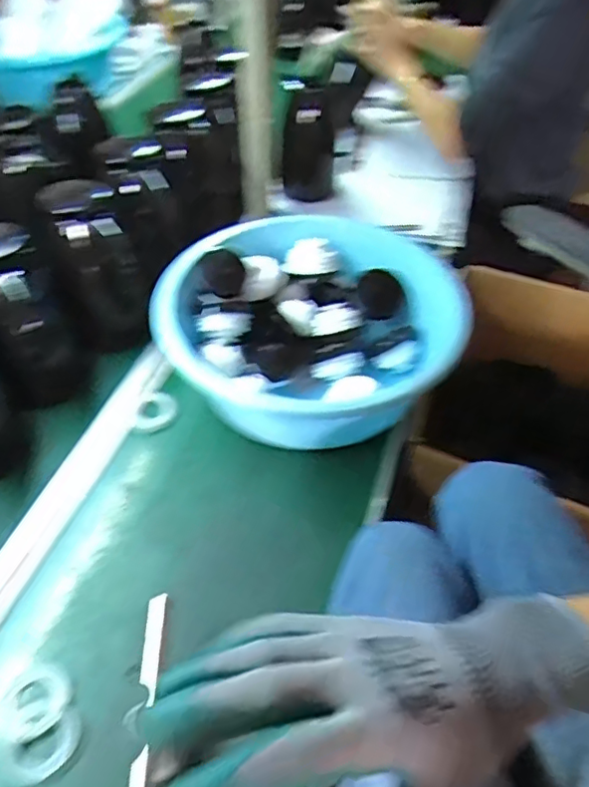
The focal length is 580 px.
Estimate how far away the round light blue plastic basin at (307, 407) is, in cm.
75.3
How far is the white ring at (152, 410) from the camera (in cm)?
75.7
